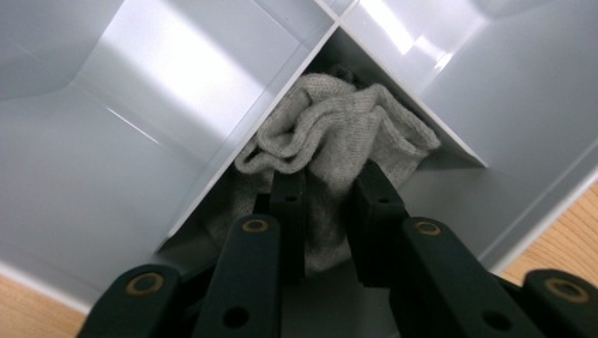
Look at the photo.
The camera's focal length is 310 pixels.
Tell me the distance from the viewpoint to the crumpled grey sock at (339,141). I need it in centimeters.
8.3 cm
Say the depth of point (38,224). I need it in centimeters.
6.8 cm
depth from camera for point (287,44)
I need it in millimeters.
123 mm
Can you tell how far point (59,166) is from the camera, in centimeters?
8.5 cm
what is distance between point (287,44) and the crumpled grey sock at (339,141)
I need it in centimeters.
6.1 cm
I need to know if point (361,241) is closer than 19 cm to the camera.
Yes
